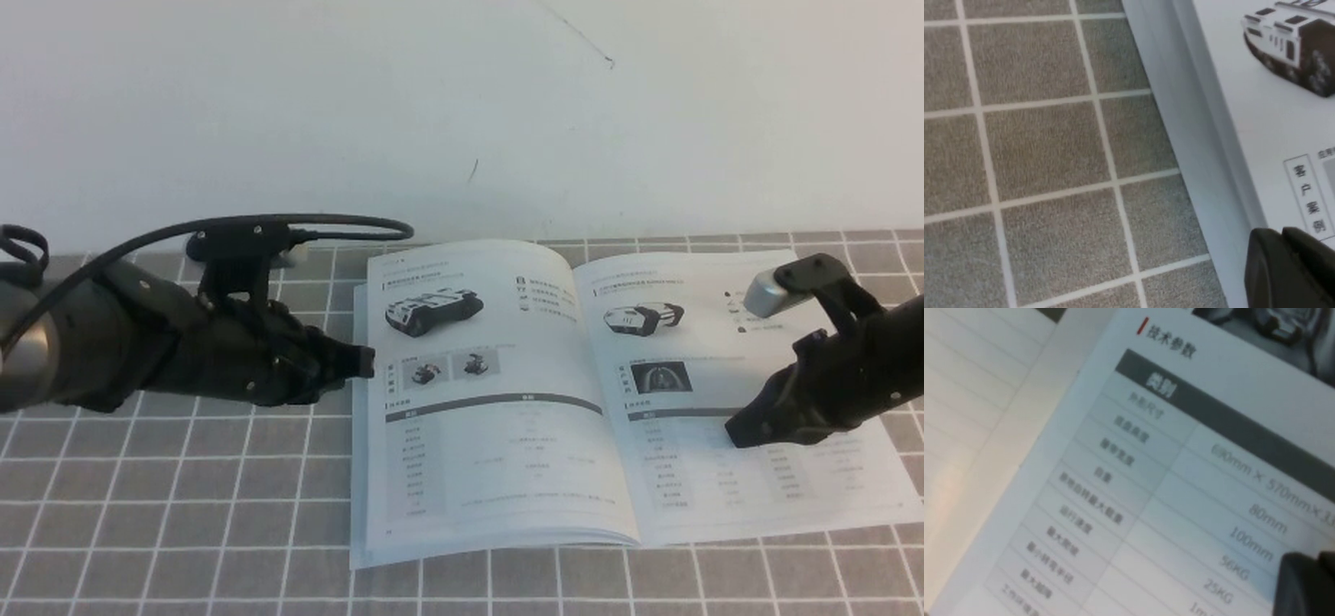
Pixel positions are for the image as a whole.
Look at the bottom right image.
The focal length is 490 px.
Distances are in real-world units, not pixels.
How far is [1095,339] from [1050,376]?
0.02 m

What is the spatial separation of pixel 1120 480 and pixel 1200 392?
32 mm

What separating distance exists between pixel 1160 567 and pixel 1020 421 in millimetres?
62

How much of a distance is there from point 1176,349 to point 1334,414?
1.68 inches

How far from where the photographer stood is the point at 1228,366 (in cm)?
12.6

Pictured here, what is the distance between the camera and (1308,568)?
10.8cm

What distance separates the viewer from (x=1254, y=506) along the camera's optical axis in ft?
0.39

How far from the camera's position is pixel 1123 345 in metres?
0.14

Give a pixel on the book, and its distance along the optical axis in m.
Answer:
[1129,502], 0.131 m

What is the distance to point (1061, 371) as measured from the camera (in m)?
0.14

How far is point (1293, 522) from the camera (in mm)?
117

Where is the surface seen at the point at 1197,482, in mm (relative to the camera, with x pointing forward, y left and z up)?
(125, -17, -5)

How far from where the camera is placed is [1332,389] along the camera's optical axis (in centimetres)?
11.6

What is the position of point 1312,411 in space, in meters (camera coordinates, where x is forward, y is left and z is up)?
(0.117, -0.043, 0.012)

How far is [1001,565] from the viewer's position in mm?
143
